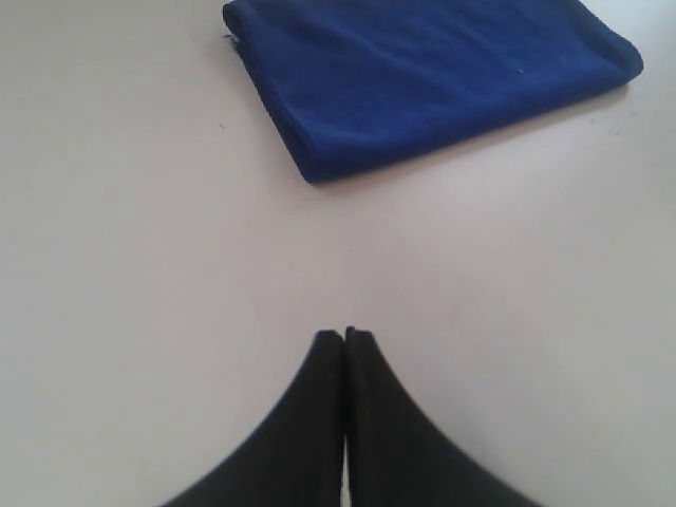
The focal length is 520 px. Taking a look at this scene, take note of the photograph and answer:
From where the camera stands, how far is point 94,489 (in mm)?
229

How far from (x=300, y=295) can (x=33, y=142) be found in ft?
0.664

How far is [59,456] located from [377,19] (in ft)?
1.201

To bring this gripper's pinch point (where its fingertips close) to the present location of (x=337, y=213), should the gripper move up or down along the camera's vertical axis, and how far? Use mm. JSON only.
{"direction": "up", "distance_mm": 42}

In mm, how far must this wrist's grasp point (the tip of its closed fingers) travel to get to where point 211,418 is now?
156

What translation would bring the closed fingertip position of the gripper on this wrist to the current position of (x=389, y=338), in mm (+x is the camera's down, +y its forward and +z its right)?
(27, 165, 27)

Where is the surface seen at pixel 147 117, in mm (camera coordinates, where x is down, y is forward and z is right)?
(-77, 360, -130)

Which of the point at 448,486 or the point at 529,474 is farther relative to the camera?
the point at 529,474

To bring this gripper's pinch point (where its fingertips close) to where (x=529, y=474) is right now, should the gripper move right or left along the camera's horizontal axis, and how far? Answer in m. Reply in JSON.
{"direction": "right", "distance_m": 0.091}

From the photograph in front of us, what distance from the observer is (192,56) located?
40.1 cm

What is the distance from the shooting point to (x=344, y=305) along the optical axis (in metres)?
0.293

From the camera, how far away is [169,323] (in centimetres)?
27.6

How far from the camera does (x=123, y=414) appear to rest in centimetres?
24.8

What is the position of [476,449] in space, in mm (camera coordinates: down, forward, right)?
(107, 256, 69)

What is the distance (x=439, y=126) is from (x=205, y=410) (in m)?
0.236

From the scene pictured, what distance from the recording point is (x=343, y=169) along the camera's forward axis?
33.8 cm

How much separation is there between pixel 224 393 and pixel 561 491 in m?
0.168

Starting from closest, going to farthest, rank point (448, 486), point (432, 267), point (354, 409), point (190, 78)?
1. point (448, 486)
2. point (354, 409)
3. point (432, 267)
4. point (190, 78)

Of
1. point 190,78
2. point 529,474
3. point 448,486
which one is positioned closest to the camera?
point 448,486

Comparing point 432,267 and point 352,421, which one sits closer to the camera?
point 352,421

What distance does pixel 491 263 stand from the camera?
32.1cm

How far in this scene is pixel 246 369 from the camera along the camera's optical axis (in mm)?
266

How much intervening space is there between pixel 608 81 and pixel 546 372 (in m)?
0.255

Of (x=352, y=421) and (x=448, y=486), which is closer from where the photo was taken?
(x=448, y=486)

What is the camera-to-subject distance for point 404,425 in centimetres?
7.8

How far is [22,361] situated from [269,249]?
13.6 centimetres

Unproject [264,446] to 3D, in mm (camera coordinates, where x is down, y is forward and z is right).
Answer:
(30, 73, -10)
